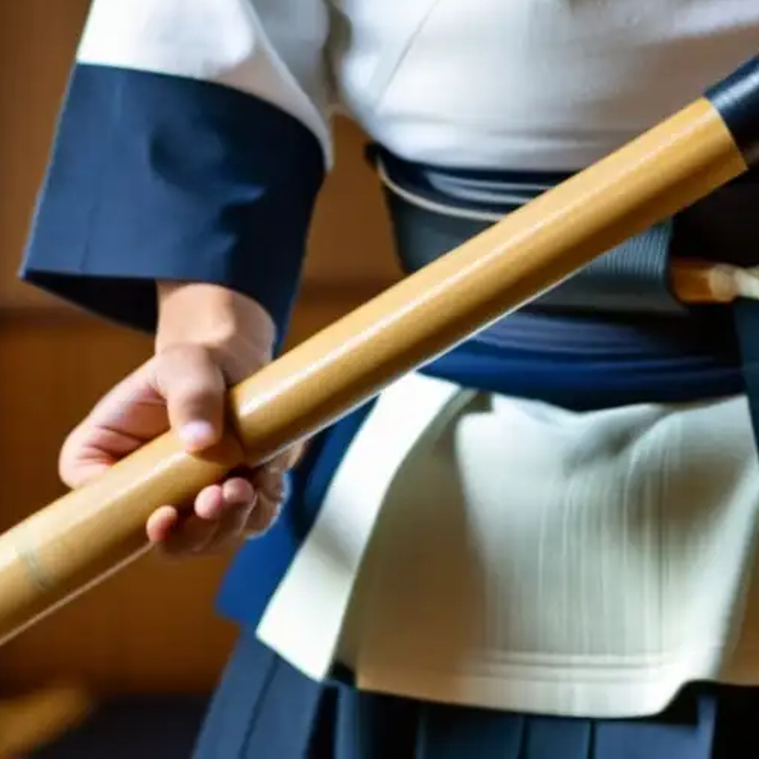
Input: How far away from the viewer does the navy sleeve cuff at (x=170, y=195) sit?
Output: 1.36 m
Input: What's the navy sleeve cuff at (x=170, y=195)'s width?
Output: 0.15 m
